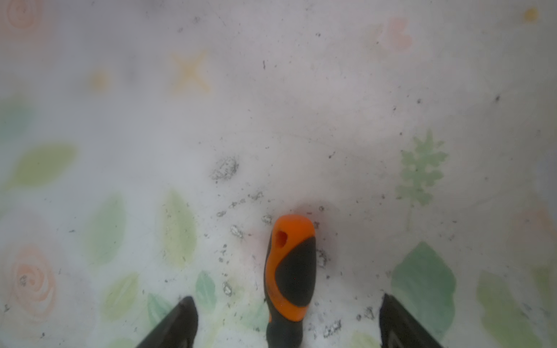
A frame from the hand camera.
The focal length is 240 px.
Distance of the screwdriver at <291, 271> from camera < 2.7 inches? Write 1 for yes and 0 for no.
0
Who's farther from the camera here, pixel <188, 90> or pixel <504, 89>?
Pixel <188, 90> is more distant.
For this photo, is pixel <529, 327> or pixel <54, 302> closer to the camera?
That would be pixel <529, 327>.
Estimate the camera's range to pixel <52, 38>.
I'd say 6.7 inches.
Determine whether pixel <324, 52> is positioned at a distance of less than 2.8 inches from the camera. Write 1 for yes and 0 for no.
0
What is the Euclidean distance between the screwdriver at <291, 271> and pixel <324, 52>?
The distance is about 4.2 inches.
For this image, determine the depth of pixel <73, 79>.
Roughly 6.5 inches from the viewpoint.
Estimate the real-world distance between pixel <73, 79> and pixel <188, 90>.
They're about 3.4 inches apart.
